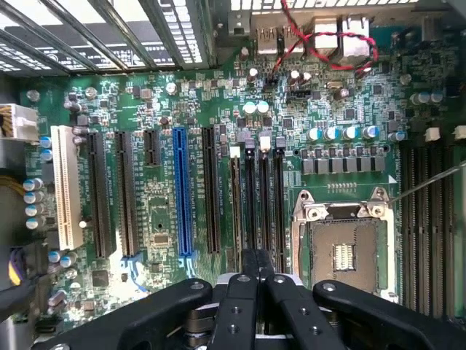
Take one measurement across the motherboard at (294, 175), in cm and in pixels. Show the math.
Real size: about 29.2 cm
Opposite edges: (43, 184), (439, 171)
Size in the image = sqrt((439 - 43)^2 + (184 - 171)^2) = 396 px
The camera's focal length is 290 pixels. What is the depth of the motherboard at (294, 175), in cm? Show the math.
Distance = focal length * real size / size in the image = 290 * 29.2 / 396 = 21.4 cm
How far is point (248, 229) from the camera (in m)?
0.21
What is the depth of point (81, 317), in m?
0.21
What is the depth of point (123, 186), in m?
0.21
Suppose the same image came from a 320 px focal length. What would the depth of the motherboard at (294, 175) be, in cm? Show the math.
Distance = focal length * real size / size in the image = 320 * 29.2 / 396 = 23.6 cm
